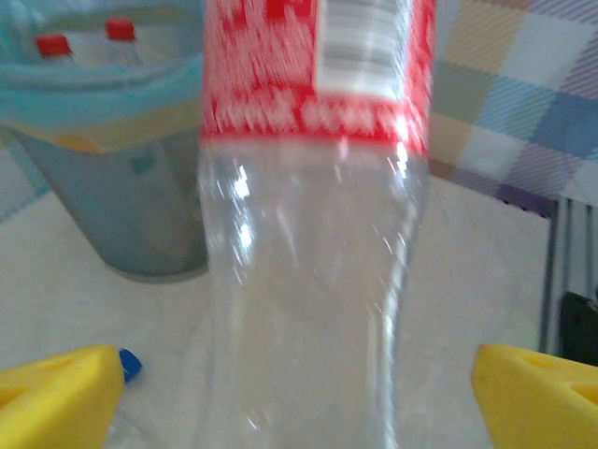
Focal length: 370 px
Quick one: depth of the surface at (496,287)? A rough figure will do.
Roughly 19 inches.
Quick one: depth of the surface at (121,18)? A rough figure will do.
Roughly 17 inches.
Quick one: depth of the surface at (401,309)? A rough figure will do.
Roughly 18 inches.
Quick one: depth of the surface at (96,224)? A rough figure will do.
Roughly 15 inches.
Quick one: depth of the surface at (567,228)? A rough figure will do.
Roughly 22 inches.
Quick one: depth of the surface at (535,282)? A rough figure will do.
Roughly 20 inches.
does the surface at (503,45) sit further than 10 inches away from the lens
Yes.
